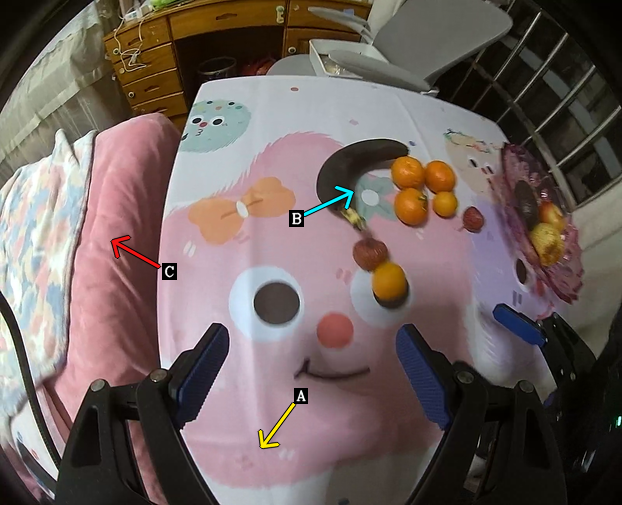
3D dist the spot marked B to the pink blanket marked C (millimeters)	429
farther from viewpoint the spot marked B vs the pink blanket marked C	pink blanket marked C
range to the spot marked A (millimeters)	171
